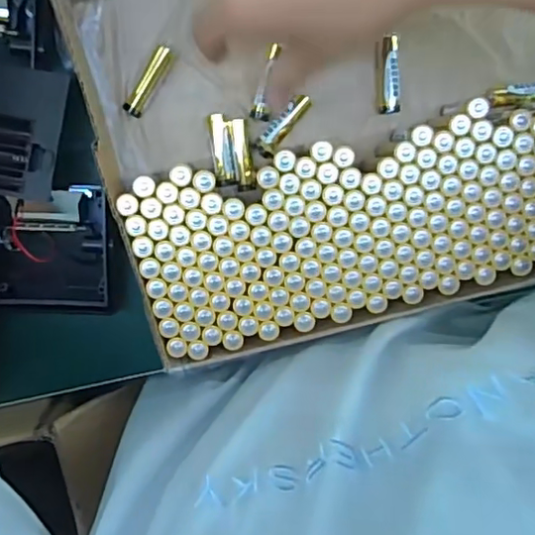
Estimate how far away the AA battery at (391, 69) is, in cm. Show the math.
Endpoints: (389, 34), (389, 115)
Real size ≈ 5.4 cm
Apparent size = 115 - 34 = 81 px
Focal length ≈ 580 px
Distance from the camera = focal length × real size / apparent size = 580 × 5.4 / 81 = 38.7 cm
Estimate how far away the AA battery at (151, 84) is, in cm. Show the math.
Endpoints: (169, 46), (127, 116)
Real size ≈ 5.4 cm
Apparent size = √((169 - 127)² + (116 - 46)²) = 82 px
Distance from the camera = focal length × real size / apparent size = 580 × 5.4 / 82 = 38.2 cm
